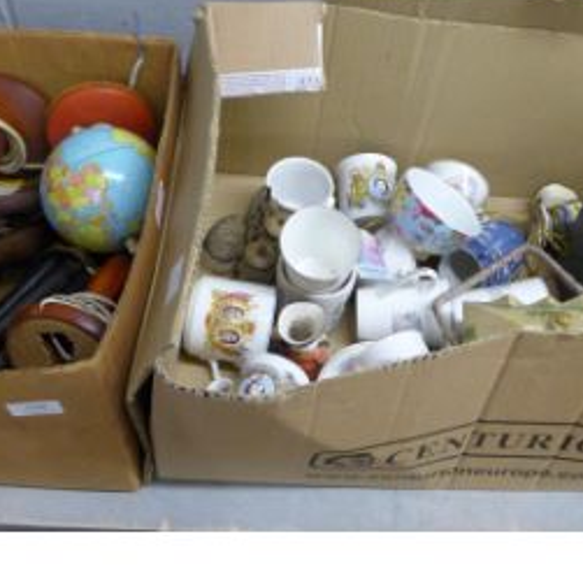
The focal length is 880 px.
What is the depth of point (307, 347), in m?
0.786
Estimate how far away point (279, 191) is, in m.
0.879
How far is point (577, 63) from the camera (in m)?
0.854
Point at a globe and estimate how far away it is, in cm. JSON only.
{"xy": [98, 186], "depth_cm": 76.9}
